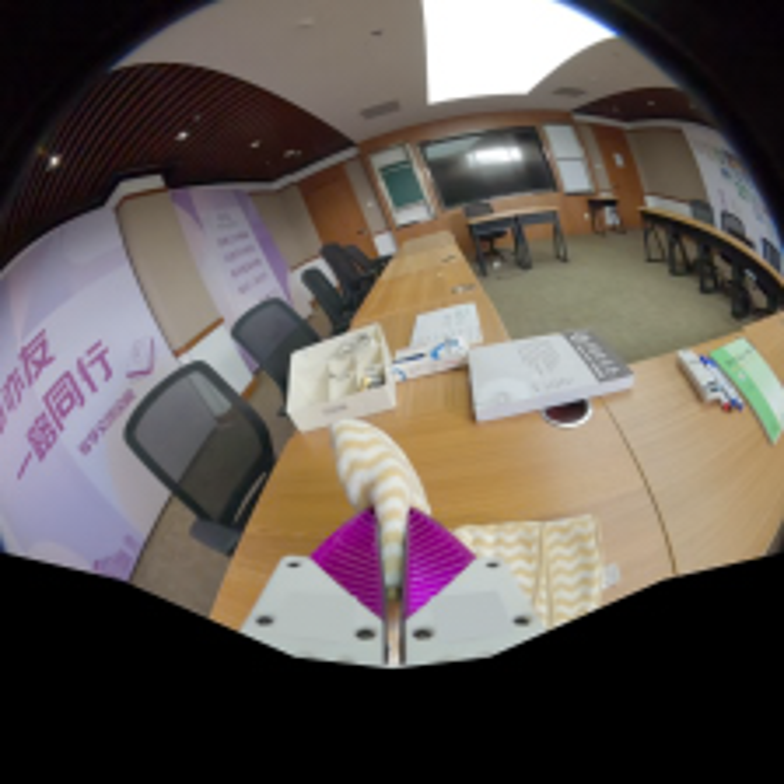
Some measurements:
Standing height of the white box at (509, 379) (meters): 0.028
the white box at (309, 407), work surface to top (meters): 0.102
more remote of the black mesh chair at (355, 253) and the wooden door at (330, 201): wooden door
